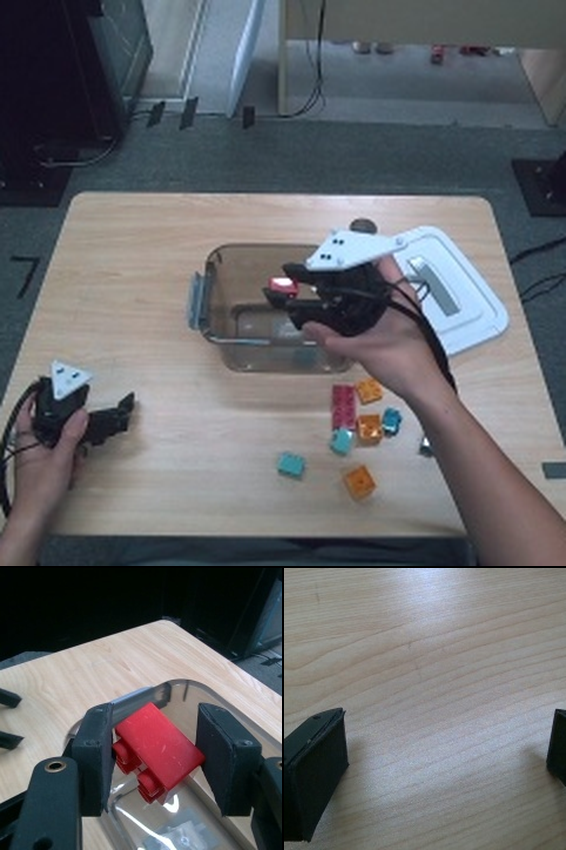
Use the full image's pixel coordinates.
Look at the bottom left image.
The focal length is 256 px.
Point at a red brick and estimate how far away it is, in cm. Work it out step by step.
Location: (156, 746)
Edge pixels: (132, 772), (176, 728)
Size in pixels = √((176 - 132)² + (772 - 728)²) = 62 px
Real size ≈ 2.5 cm
Depth = focal length · real size / size in pixels = 256 · 2.5 / 62 = 10.3 cm
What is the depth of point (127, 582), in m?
1.13
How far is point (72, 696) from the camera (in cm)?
43.5
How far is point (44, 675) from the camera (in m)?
0.47
